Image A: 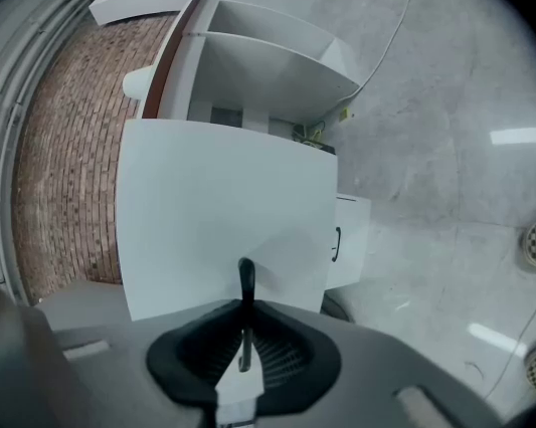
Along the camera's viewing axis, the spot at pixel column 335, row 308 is 64.5 cm out.
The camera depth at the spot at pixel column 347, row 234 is 51.2 cm.
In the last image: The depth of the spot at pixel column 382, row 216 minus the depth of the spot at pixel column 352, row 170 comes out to -14.5 cm.
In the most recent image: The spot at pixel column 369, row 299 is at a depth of 49.6 cm.
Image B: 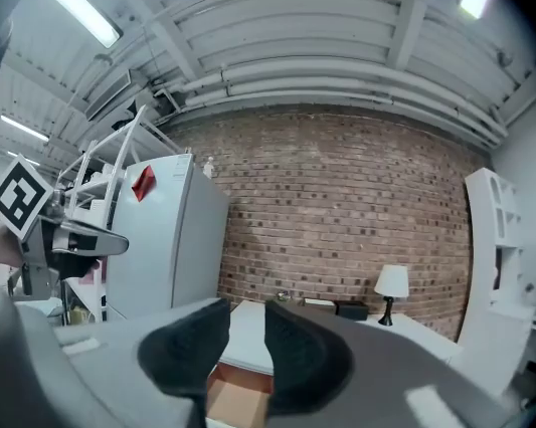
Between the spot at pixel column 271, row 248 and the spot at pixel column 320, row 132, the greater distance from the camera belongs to the spot at pixel column 320, row 132.
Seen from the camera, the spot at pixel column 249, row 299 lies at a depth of 100.3 cm.
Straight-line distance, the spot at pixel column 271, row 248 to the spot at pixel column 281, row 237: 10.2 cm.
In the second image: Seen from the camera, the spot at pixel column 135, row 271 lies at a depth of 52.1 cm.
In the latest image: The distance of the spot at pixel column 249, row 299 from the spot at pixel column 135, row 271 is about 76.7 cm.
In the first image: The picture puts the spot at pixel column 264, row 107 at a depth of 77.6 cm.
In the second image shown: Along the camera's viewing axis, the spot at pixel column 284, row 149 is 125.7 cm out.
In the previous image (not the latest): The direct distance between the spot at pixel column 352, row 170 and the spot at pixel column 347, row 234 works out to 31.3 cm.
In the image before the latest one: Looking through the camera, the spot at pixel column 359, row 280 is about 55.7 cm away.
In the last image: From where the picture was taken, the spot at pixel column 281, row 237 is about 108.5 cm away.
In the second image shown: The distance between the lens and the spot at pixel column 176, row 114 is 145.5 cm.
